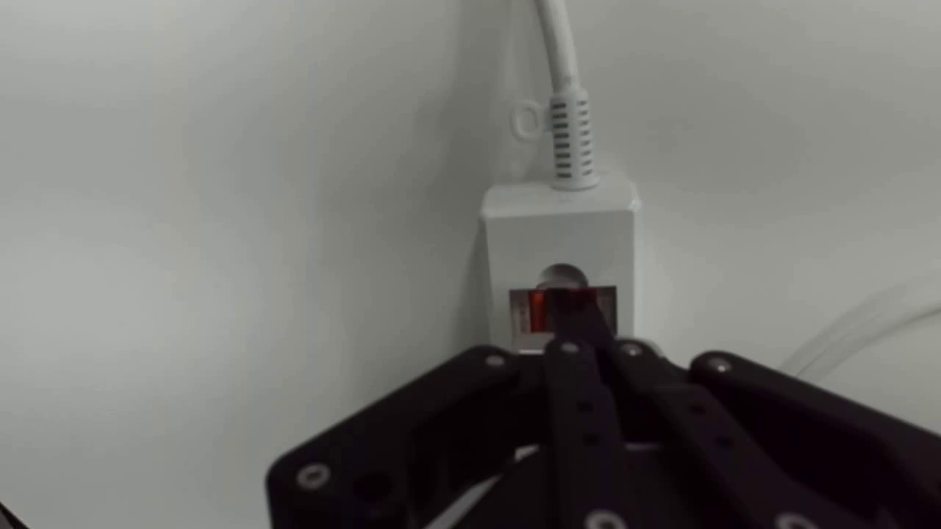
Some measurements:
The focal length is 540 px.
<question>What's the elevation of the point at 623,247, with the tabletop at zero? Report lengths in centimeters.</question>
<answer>3.7 cm</answer>
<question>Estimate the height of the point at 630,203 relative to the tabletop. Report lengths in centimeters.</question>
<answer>3.5 cm</answer>
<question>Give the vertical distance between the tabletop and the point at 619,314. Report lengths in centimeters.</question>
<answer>3.8 cm</answer>
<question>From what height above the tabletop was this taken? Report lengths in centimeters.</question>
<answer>19.4 cm</answer>
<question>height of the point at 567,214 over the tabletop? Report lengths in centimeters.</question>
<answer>3.8 cm</answer>
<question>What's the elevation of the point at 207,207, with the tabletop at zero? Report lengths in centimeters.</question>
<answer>0.0 cm</answer>
